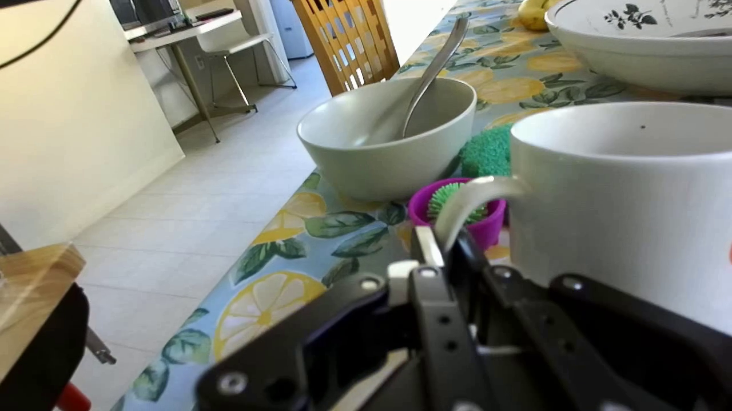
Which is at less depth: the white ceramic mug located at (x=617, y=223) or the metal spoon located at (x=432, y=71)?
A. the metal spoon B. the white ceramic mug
B. the white ceramic mug
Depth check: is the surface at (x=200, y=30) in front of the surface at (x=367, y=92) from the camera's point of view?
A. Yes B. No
B. No
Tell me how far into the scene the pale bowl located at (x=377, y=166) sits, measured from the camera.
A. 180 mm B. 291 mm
B. 291 mm
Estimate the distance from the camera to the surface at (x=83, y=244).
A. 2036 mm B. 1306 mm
A. 2036 mm
